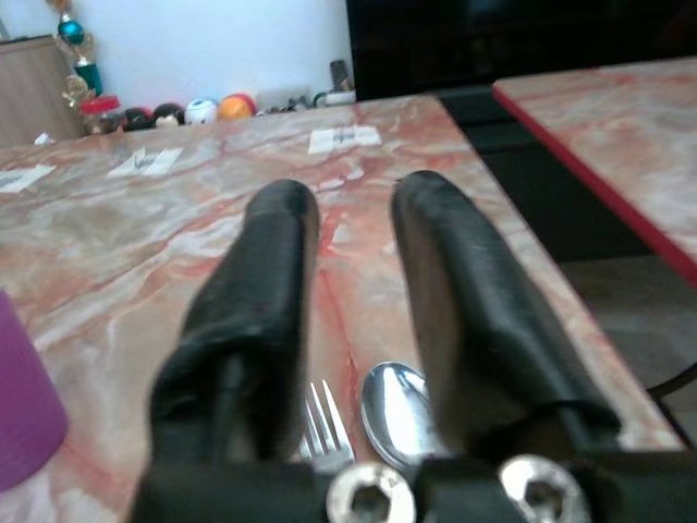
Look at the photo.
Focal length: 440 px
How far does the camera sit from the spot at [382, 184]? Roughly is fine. 45 centimetres
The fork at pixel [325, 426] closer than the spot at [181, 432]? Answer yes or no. no
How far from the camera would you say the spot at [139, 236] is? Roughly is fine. 41 centimetres
